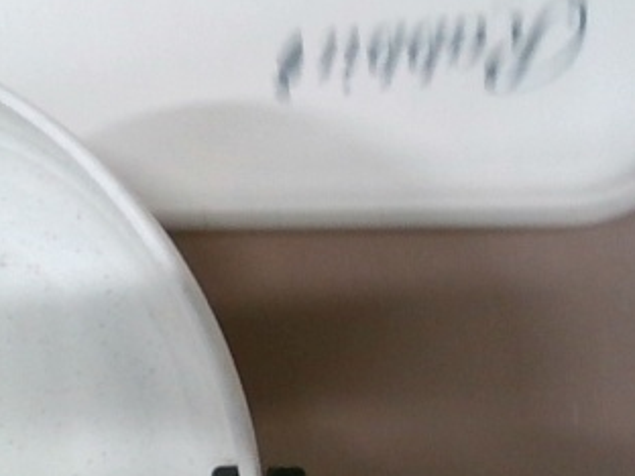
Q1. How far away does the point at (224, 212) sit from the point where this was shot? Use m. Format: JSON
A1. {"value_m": 0.234}

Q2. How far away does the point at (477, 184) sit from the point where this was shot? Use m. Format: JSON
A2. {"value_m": 0.209}

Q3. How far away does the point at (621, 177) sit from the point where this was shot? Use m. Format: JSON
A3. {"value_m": 0.196}

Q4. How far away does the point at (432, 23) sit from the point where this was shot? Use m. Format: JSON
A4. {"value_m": 0.213}

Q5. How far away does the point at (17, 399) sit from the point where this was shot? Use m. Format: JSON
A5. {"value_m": 0.198}

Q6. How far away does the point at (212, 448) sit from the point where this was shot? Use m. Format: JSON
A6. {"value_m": 0.174}

